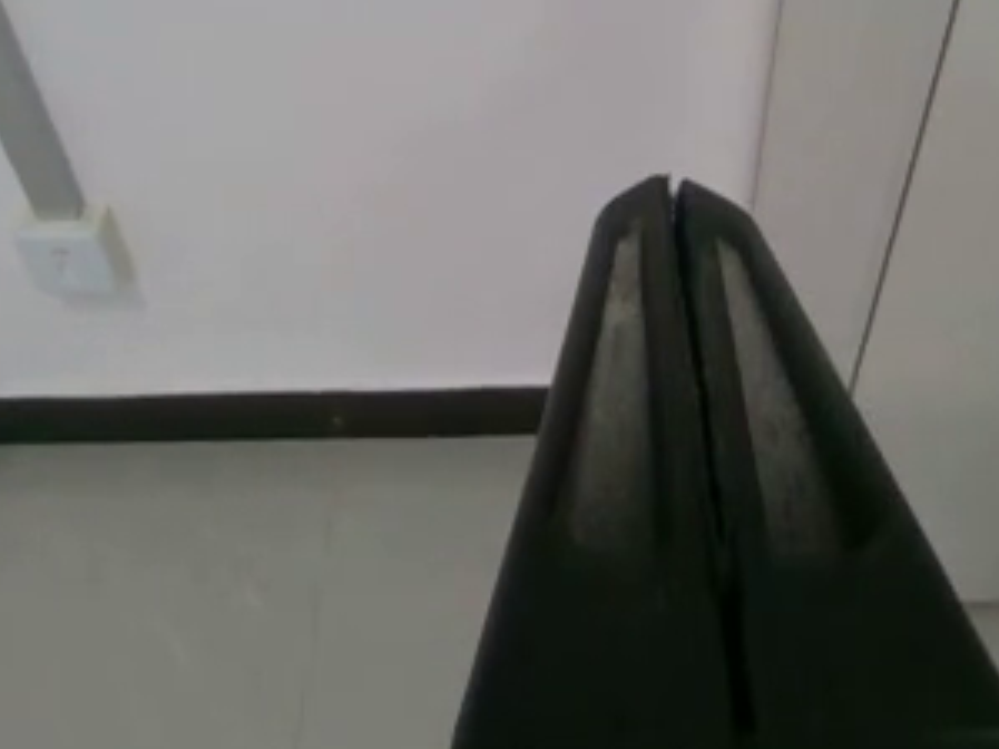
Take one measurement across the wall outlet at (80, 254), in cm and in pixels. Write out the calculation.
Actual size ≈ 6.8 cm
Edge pixels: (29, 265), (120, 246)
Size in pixels = √((120 − 29)² + (265 − 246)²) = 93 px
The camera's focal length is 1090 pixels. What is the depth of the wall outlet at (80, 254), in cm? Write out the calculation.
Depth = focal length × actual size ÷ size in pixels = 1090 × 6.8 ÷ 93 = 79.7 cm
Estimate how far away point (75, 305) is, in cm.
84.7
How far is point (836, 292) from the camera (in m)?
0.580
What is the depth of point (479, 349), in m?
0.900
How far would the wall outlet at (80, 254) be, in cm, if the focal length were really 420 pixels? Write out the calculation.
Depth = focal length × actual size ÷ size in pixels = 420 × 6.8 ÷ 93 = 30.7 cm
